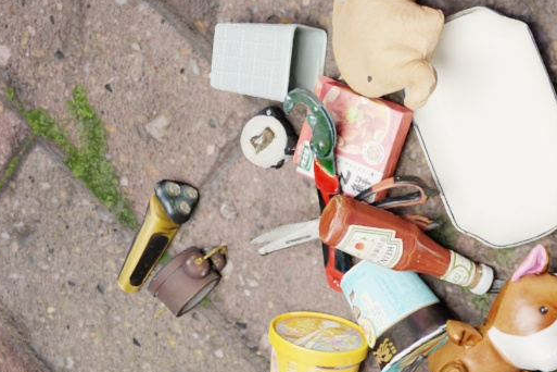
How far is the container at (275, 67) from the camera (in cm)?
118.2
